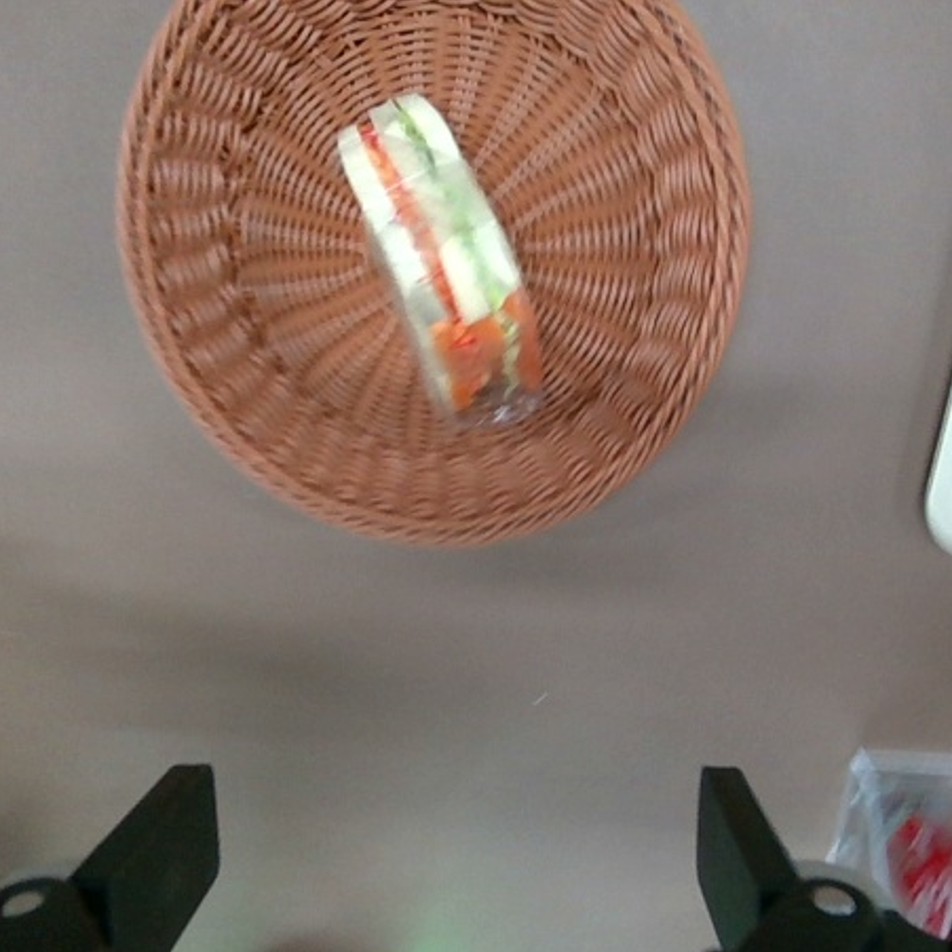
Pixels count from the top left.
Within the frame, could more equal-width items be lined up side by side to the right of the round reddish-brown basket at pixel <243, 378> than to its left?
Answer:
yes
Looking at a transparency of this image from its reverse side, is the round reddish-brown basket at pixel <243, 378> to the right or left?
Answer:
right
